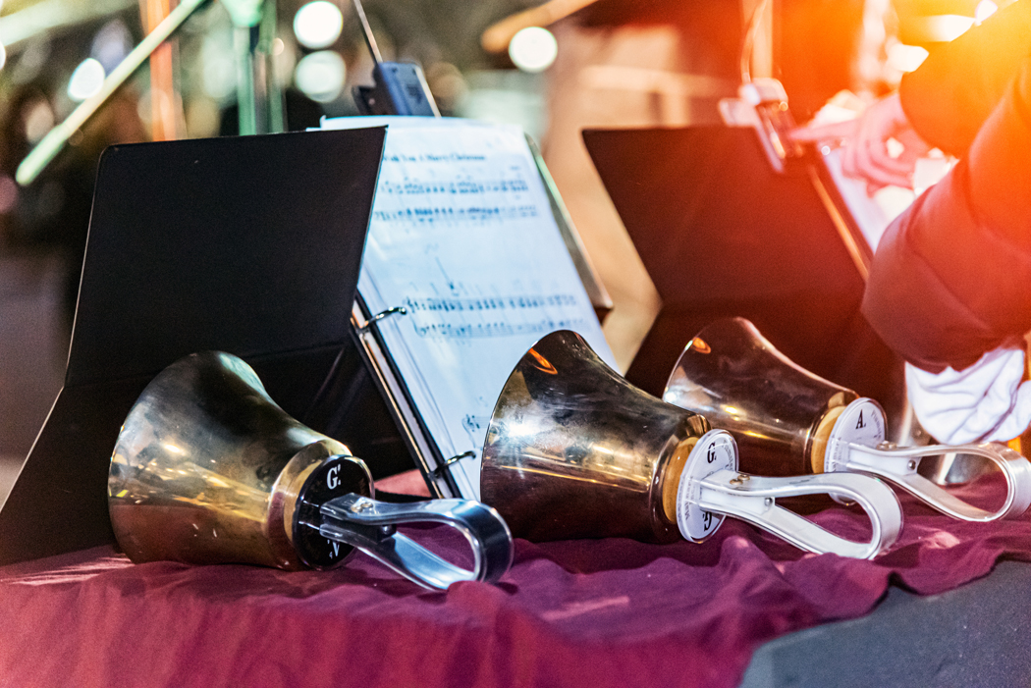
> Is the distance from the camera to the sheet music page at <465, 272> smaller than the distance from the camera to the bell with white handle at <638, 463>?
No
> In this image, which is closer: point <714, 154> or point <297, 394>?
Point <297, 394> is closer to the camera.
> Judge whether point <121, 388> lies more than 600 millimetres away from the camera.
Yes
